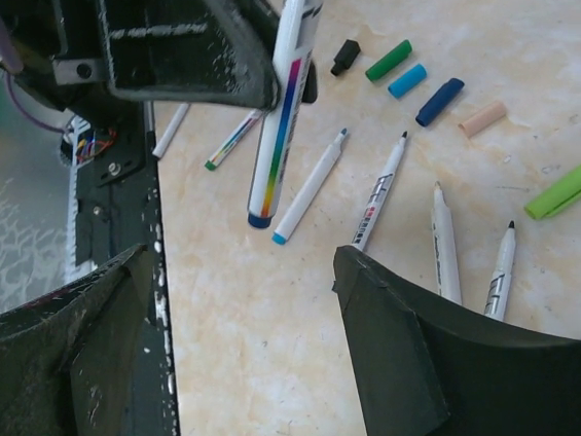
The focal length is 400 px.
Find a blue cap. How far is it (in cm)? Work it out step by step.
Location: (411, 78)
Edge pixels: (391, 94), (424, 68)
Apparent size = sqrt((424 - 391)^2 + (94 - 68)^2) = 42 px
Actual size: about 3.3 cm
Depth = focal length * actual size / apparent size = 400 * 3.3 / 42 = 31.4 cm
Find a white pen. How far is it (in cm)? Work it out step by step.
Location: (322, 169)
Edge pixels: (276, 243), (347, 129)
Apparent size = sqrt((347 - 276)^2 + (243 - 129)^2) = 134 px
Actual size: about 11.1 cm
Depth = focal length * actual size / apparent size = 400 * 11.1 / 134 = 33.1 cm
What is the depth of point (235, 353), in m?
0.31
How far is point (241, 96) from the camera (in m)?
0.12
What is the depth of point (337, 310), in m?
0.29
